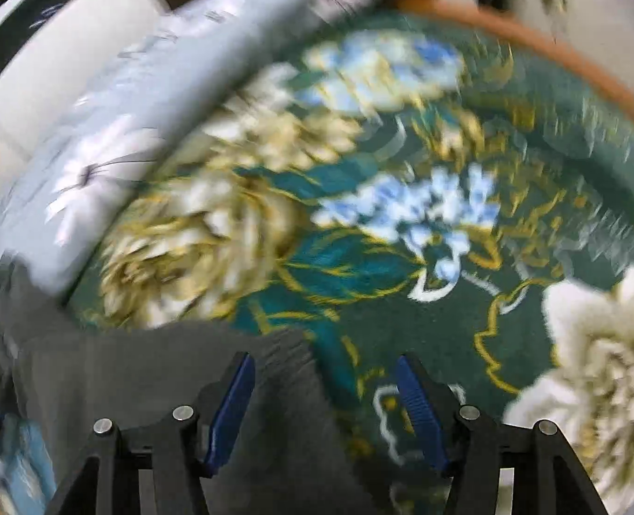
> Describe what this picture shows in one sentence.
A two-fingered black gripper with blue pads is over a dark grey cloth and a green floral blanket, with a pale fabric with white flowers beside them.
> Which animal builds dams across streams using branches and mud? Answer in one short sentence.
Beavers build dams from branches and mud.
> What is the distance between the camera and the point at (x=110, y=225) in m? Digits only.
0.270
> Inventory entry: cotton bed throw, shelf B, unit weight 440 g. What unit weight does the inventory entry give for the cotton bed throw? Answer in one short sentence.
The unit weight is 440 g.
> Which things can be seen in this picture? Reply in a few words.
Floral blanket, grey cloths, gripper fingers
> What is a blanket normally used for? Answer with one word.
Warmth
